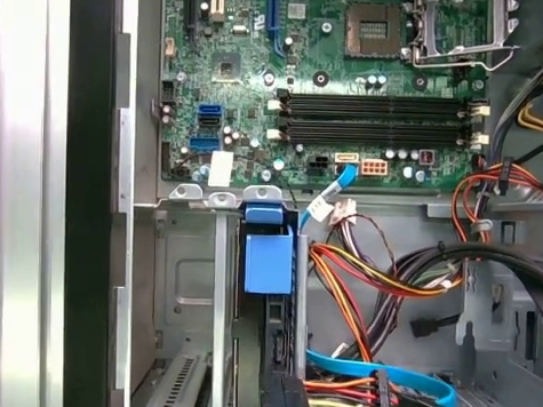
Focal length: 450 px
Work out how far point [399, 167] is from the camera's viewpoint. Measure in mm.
approx. 355 millimetres
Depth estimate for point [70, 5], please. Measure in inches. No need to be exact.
approx. 7 inches
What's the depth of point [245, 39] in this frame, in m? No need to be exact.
approx. 0.36 metres
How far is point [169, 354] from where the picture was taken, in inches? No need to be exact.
approx. 14 inches
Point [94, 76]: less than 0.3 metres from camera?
yes
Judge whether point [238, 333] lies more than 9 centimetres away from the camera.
yes
